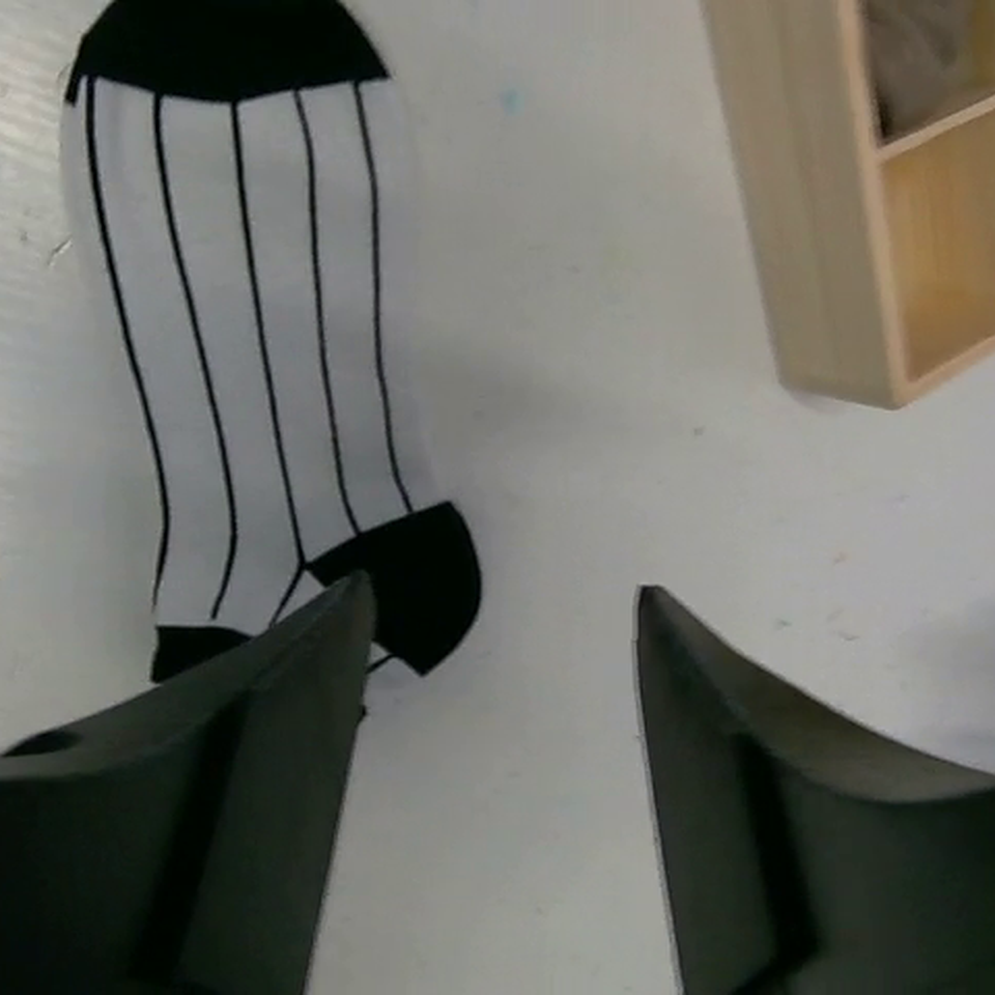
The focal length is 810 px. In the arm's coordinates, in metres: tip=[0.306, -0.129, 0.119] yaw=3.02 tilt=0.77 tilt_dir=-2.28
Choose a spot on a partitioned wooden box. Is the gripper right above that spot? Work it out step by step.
Partitioned wooden box: pixel (906, 247)
Going straight down, the gripper lands at: (342, 473)
Error right in the picture ≈ 0.217 m
Error up in the picture ≈ 0.071 m
Picture right, in the arm's axes = (cos(yaw), sin(yaw)) = (cos(3.02), sin(3.02)) = (-0.993, 0.121)
Picture up, in the arm's axes = (-sin(yaw), cos(yaw)) = (-0.121, -0.993)
Move = error right × picture right + error up × picture up = 0.217 × (-0.993, 0.121) + 0.071 × (-0.121, -0.993) = (-0.224, -0.044) m
New position = tip + move = (0.306, -0.129) + (-0.224, -0.044) = (0.082, -0.173) m
Length of the move = √((-0.224)² + (-0.044)²) = 0.228 m
Lined up (within 0.02 m)? 0.228 ≥ 0.02, so no
